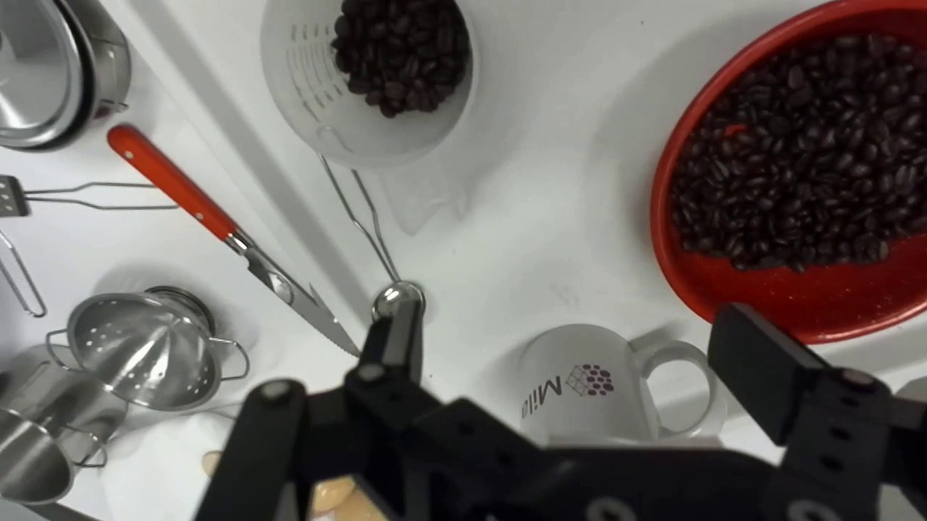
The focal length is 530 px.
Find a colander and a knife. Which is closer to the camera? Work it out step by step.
Colander: at (145, 351), depth: about 35.6 cm
Knife: at (173, 180), depth: about 31.8 cm
Comparison: 31.8 < 35.6
Closer to the camera: knife
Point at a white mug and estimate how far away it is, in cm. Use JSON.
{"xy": [580, 384], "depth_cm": 29.6}
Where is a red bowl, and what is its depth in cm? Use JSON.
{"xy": [833, 308], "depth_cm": 27.8}
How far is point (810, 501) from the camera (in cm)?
7.4
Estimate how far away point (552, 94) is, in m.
0.279
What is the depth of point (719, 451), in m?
0.097
